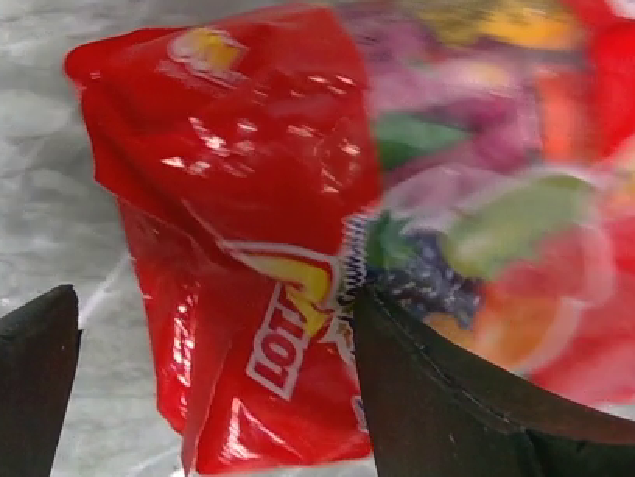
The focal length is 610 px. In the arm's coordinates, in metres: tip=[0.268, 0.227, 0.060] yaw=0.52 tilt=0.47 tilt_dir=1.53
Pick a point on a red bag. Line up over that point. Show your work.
Red bag: at (481, 144)
Going straight down, the gripper lands at: (214, 303)
Gap right in the image ~ 0.052 m
Gap up in the image ~ 0.043 m
Image right, in the arm's axes = (cos(yaw), sin(yaw)) = (cos(0.52), sin(0.52)) = (0.868, 0.497)
Image up, in the arm's axes = (-sin(yaw), cos(yaw)) = (-0.497, 0.868)
Move = gap right * image right + gap up * image up = 0.052 * (0.868, 0.497) + 0.043 * (-0.497, 0.868) = (0.024, 0.063) m
Goal = tip + move = (0.268, 0.227) + (0.024, 0.063) = (0.292, 0.290) m
Distance to move = sqrt(0.024**2 + 0.063**2) = 0.067 m
Lined up to begin with (within 0.02 m)? 0.067 >= 0.02, so no
